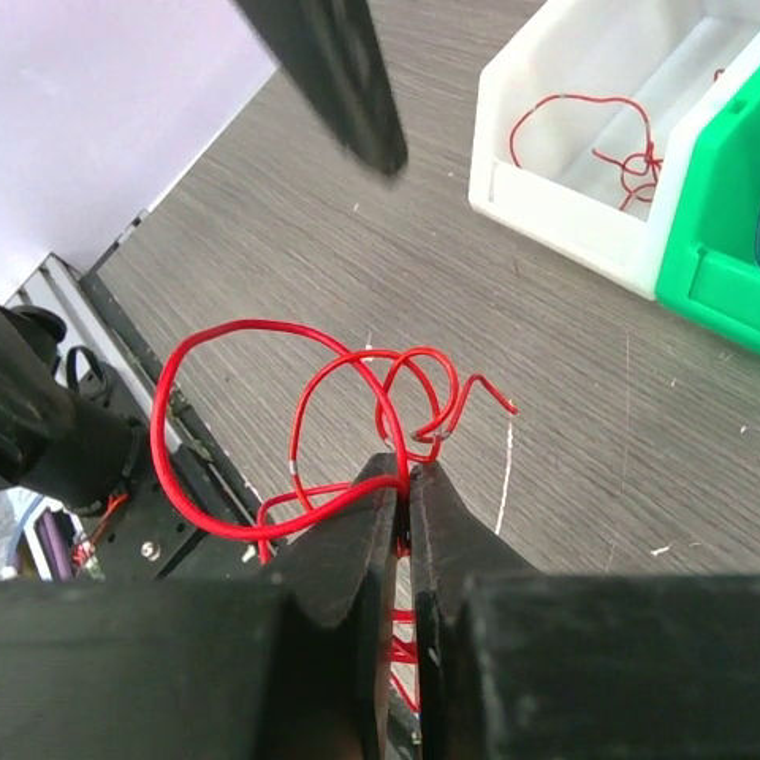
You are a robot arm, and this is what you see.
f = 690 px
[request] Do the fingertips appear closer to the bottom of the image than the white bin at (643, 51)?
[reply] Yes.
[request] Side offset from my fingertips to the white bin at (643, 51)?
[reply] Roughly 5.0 inches right for the white bin.
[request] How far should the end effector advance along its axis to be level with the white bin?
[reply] 11.4 inches along the approach axis.
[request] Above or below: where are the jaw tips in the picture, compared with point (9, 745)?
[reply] In the picture, the jaw tips are above point (9, 745).
